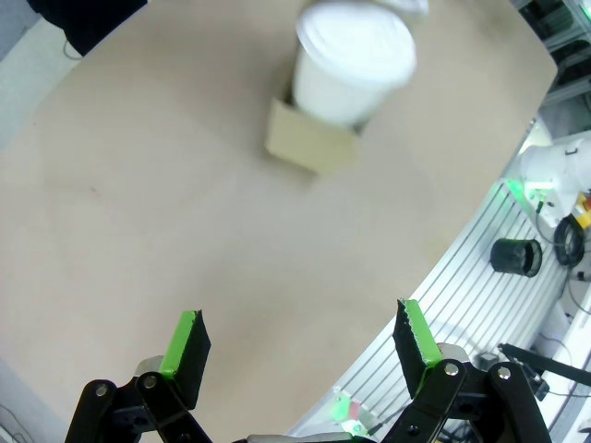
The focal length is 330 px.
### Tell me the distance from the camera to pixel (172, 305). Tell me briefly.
42 cm.

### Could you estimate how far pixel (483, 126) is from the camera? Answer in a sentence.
It's 51 cm away.

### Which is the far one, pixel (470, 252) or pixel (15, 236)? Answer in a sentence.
Pixel (470, 252) is further away.

